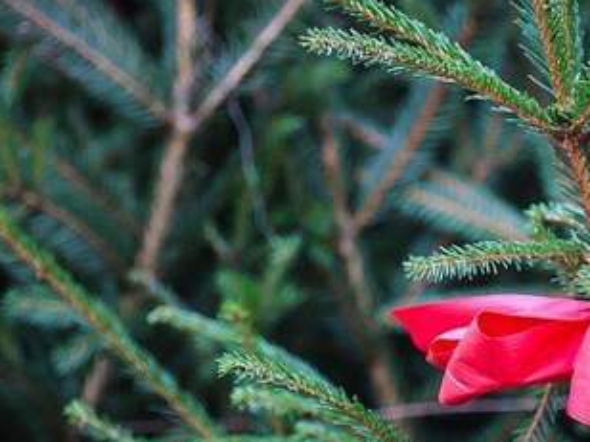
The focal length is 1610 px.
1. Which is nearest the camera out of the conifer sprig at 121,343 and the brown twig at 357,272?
The conifer sprig.
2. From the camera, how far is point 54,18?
Roughly 106.0 centimeters.
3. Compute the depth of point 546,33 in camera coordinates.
Roughly 64.9 centimeters.
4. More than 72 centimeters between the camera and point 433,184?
Yep.
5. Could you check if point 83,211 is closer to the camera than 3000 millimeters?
Yep.
